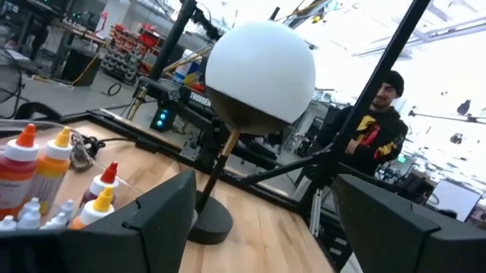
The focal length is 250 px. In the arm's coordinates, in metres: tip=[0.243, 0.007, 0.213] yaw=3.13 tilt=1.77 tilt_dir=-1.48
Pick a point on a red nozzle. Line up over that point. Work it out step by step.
Red nozzle: pixel (108, 177)
Going straight down, the gripper lands: below the picture
Gap right in the picture ~ -0.139 m
Gap up in the picture ~ 0.191 m
Picture right, in the arm's axes = (cos(yaw), sin(yaw)) = (cos(3.13), sin(3.13)) = (-1.000, 0.012)
Picture up, in the arm's axes = (-sin(yaw), cos(yaw)) = (-0.012, -1.000)
Move = gap right * picture right + gap up * picture up = -0.139 * (-1.000, 0.012) + 0.191 * (-0.012, -1.000) = (0.137, -0.193) m
Goal = tip + move = (0.243, 0.007) + (0.137, -0.193) = (0.380, -0.186) m
Distance to move = sqrt(0.137**2 + (-0.193)**2) = 0.237 m
Lined up before moving (within 0.02 m)? 0.237 >= 0.02, so no
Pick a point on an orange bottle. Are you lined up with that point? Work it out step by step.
Orange bottle: pixel (17, 158)
Going straight down, the gripper lands: below the picture
Gap right in the picture ~ -0.243 m
Gap up in the picture ~ 0.179 m
Picture right, in the arm's axes = (cos(yaw), sin(yaw)) = (cos(3.13), sin(3.13)) = (-1.000, 0.012)
Picture up, in the arm's axes = (-sin(yaw), cos(yaw)) = (-0.012, -1.000)
Move = gap right * picture right + gap up * picture up = -0.243 * (-1.000, 0.012) + 0.179 * (-0.012, -1.000) = (0.241, -0.182) m
Goal = tip + move = (0.243, 0.007) + (0.241, -0.182) = (0.484, -0.175) m
Distance to move = sqrt(0.241**2 + (-0.182)**2) = 0.302 m
Lined up (within 0.02 m)? 0.302 >= 0.02, so no
